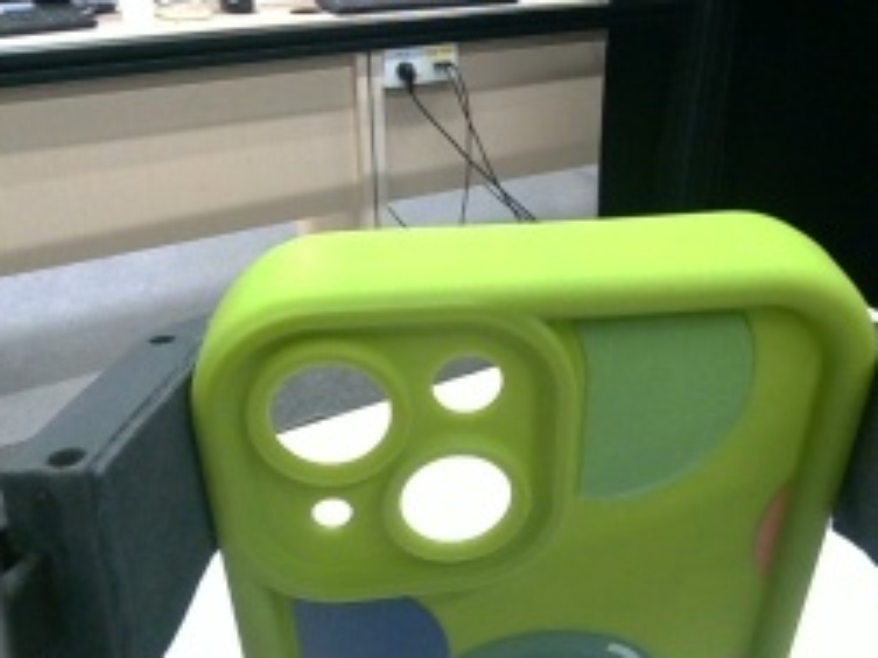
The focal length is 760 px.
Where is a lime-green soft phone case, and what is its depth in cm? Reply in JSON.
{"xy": [519, 558], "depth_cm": 9.0}
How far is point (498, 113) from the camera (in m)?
1.776
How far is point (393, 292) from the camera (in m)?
0.078
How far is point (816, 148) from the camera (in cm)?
127.0
